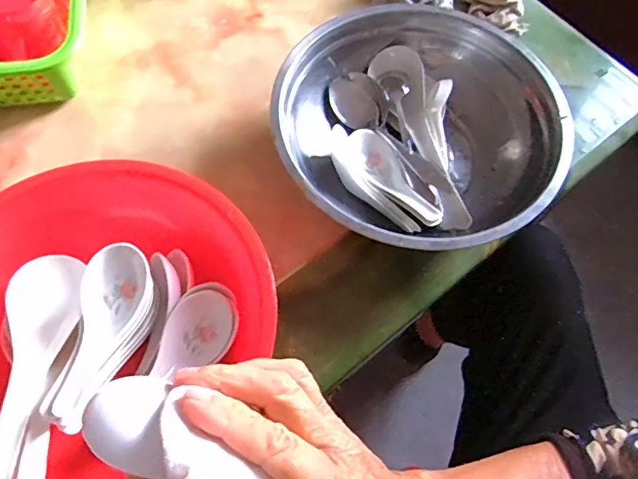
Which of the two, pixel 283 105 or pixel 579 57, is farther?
pixel 579 57

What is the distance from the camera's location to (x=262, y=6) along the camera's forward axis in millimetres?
583

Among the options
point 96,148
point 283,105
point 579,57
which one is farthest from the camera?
point 579,57

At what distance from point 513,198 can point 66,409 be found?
1.268 feet

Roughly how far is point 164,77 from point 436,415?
678 mm

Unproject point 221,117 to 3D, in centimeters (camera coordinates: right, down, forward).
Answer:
(-9.9, -12.4, 51.4)

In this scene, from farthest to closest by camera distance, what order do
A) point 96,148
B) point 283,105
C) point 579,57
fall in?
1. point 579,57
2. point 96,148
3. point 283,105

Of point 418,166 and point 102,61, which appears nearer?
point 418,166

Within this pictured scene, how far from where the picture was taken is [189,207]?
401mm

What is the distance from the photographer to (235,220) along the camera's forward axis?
391 millimetres

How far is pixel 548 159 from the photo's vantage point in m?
0.440

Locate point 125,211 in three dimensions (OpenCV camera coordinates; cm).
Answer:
(-15.5, -2.3, 40.8)

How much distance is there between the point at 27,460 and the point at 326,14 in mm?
511

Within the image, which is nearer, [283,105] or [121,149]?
[283,105]

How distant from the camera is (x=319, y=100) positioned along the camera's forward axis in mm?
497

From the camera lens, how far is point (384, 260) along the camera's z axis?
1.514 feet

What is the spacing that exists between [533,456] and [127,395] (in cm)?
24.9

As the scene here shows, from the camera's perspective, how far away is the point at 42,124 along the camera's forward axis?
50.6 cm

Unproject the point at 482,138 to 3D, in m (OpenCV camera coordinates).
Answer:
(0.162, -0.100, 0.495)

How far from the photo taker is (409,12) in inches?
19.76

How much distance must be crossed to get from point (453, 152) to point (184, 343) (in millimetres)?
310

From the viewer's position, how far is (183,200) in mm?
400

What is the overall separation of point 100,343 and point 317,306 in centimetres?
17.9
